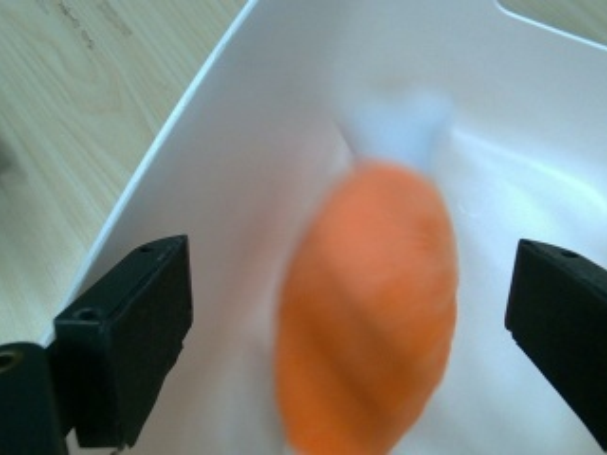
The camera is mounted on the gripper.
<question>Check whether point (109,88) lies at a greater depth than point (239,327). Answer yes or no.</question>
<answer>yes</answer>
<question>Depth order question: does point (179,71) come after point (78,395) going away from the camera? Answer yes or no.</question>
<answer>yes</answer>
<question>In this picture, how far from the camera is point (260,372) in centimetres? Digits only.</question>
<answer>22.3</answer>
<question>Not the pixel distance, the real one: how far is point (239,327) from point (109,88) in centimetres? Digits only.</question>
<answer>18.7</answer>
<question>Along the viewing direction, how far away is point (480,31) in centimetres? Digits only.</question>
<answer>21.9</answer>
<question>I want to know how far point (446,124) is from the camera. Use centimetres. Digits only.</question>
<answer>25.5</answer>
